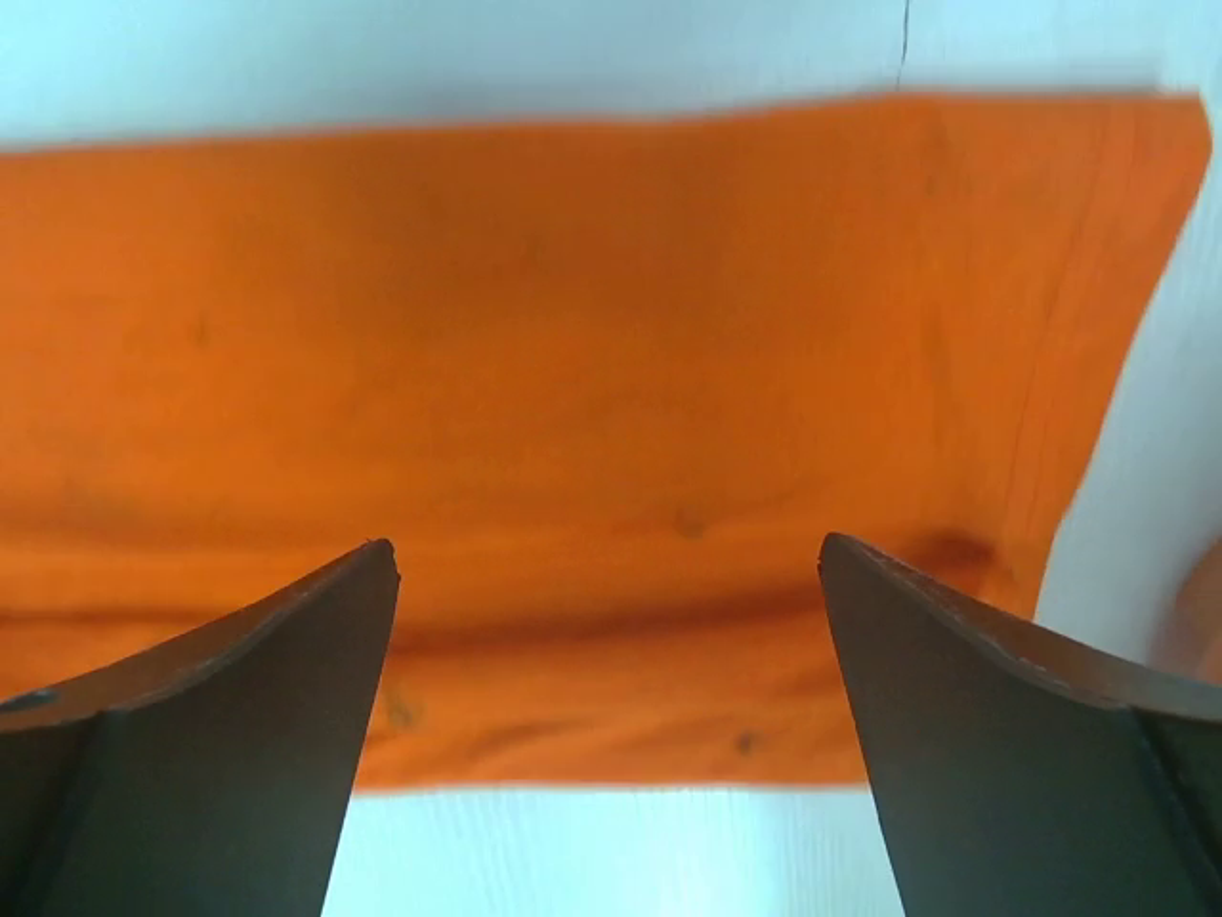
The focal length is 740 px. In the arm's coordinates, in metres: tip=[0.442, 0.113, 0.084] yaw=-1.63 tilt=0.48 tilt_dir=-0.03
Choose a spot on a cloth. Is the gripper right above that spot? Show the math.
Cloth: pixel (575, 344)
Where the gripper would land: (612, 444)
Error right in the picture: about -0.009 m
Error up in the picture: about 0.029 m
Picture right, in the arm's axes = (cos(yaw), sin(yaw)) = (cos(-1.63), sin(-1.63)) = (-0.059, -0.998)
Picture up, in the arm's axes = (-sin(yaw), cos(yaw)) = (0.998, -0.059)
Move = error right * picture right + error up * picture up = -0.009 * (-0.059, -0.998) + 0.029 * (0.998, -0.059) = (0.029, 0.007) m
Target = tip + move = (0.442, 0.113) + (0.029, 0.007) = (0.471, 0.120) m
Length of the move = sqrt(0.029^2 + 0.007^2) = 0.030 m
Lined up (within 0.02 m)? 0.030 >= 0.02, so no
